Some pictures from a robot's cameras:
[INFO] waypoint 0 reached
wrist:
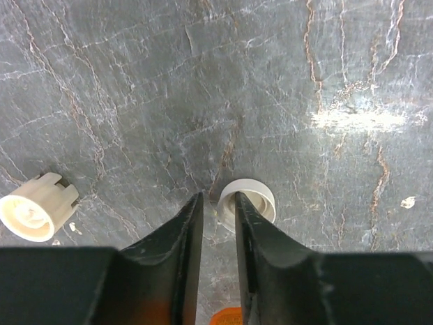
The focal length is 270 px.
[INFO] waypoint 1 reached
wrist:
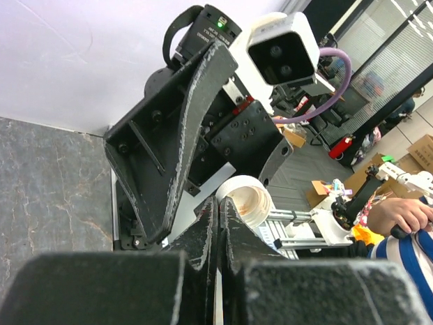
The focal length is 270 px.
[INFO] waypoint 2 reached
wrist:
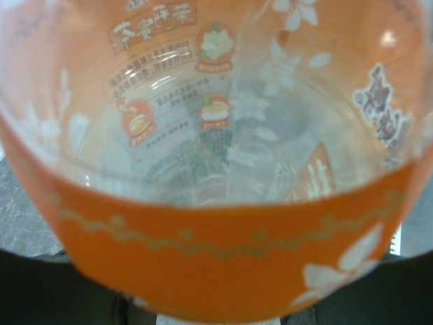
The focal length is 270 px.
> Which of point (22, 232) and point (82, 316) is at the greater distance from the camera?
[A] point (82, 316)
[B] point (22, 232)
B
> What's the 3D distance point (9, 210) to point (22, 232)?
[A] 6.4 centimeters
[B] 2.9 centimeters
A
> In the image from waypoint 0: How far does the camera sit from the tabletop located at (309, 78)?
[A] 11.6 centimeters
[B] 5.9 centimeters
A
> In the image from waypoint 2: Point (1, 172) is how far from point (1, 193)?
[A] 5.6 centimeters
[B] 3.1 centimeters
A
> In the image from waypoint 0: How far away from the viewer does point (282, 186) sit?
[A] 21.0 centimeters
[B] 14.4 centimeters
B
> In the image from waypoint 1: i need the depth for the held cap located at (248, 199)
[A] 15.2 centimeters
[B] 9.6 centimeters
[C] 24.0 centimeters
A
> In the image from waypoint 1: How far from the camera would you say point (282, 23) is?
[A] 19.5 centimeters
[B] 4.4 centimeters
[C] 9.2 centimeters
A
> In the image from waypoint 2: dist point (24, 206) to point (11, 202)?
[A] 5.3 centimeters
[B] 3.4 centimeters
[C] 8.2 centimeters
B
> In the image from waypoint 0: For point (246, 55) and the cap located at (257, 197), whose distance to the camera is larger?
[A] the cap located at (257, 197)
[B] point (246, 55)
A
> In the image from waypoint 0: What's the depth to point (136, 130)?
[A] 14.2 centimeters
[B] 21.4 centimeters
A
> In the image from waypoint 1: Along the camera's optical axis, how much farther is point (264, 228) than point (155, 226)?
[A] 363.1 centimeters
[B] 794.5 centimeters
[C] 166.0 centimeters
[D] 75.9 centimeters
D
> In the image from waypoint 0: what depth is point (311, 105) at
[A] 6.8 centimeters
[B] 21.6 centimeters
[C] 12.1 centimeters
C
